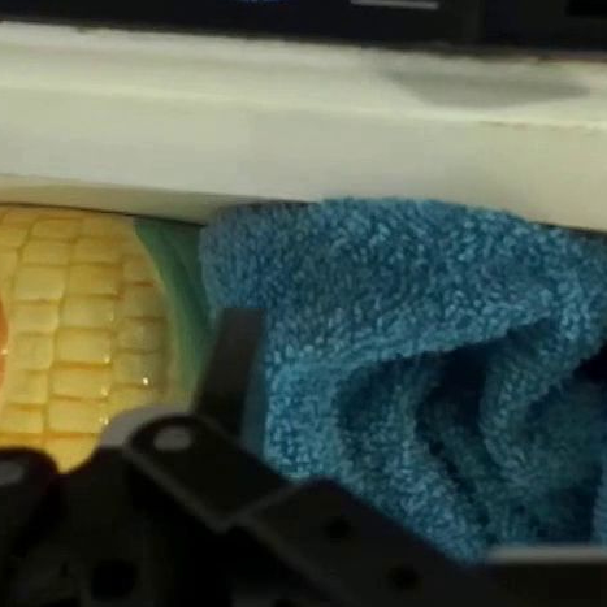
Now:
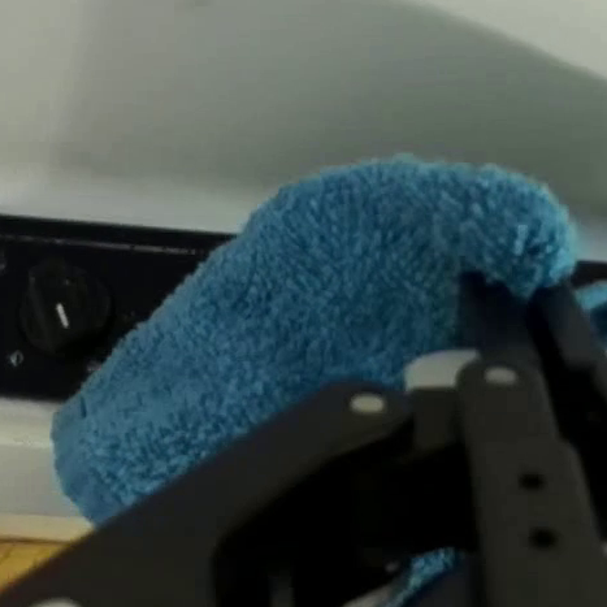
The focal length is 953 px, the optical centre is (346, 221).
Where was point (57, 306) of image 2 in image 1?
out of view
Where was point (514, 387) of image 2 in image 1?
on the gripper
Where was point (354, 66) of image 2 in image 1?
out of view
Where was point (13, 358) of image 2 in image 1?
out of view
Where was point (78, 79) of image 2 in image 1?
out of view
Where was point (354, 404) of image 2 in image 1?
on the gripper
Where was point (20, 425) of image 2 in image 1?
out of view
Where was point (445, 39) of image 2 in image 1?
out of view
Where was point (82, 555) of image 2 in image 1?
on the gripper
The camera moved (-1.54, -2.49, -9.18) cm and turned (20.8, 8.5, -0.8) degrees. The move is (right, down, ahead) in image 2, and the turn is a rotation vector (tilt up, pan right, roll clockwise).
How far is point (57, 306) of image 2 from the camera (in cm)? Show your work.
In image 1: out of view, so can't triangulate
Estimated depth ≈ 25.8 cm
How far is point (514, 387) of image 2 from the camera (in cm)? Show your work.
In image 1: it moves with the camera, so can't triangulate
Estimated depth ≈ 12.4 cm
